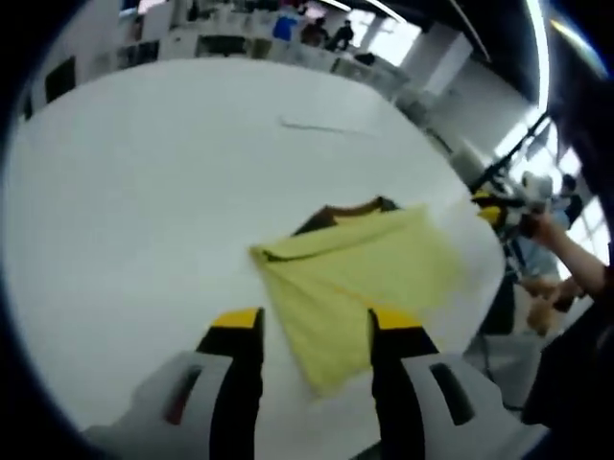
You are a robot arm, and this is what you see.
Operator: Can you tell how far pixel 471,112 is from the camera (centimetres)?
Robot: 308.2 centimeters
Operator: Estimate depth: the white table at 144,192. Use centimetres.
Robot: 20.6 centimeters
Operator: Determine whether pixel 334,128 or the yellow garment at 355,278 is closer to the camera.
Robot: the yellow garment at 355,278
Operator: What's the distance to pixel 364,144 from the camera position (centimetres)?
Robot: 48.1 centimeters
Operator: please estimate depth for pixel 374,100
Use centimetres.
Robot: 82.8 centimeters
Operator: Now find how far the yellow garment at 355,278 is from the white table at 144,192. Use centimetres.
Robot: 31.5 centimeters
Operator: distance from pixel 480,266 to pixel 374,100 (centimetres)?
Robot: 84.7 centimeters
